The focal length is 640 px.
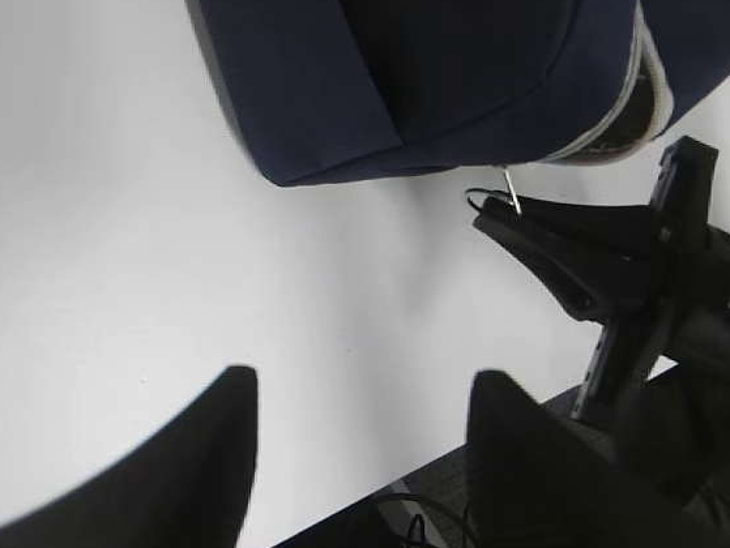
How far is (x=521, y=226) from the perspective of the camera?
0.29 meters

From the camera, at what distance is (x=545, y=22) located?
6.90 inches

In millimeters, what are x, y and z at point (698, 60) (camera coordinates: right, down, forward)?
(119, -76, 231)

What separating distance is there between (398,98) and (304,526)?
26.3 centimetres

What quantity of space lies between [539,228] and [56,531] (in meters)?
0.25

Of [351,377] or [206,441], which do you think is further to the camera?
[351,377]

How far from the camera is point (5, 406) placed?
12.09 inches

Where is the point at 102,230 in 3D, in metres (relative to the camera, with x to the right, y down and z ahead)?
(-0.131, -0.022, 0.321)

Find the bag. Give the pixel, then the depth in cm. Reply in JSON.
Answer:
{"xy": [384, 76], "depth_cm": 23.1}

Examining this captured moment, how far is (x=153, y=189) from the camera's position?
1.084ft

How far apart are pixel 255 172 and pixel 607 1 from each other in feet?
0.72

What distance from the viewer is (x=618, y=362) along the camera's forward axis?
281 millimetres

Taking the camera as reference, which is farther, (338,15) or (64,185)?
(64,185)

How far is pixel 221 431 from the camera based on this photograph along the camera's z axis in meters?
0.09

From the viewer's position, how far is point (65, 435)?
1.049ft

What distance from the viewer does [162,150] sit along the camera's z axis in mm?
331

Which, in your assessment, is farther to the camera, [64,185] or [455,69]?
[64,185]

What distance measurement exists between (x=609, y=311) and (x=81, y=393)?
10.00 inches
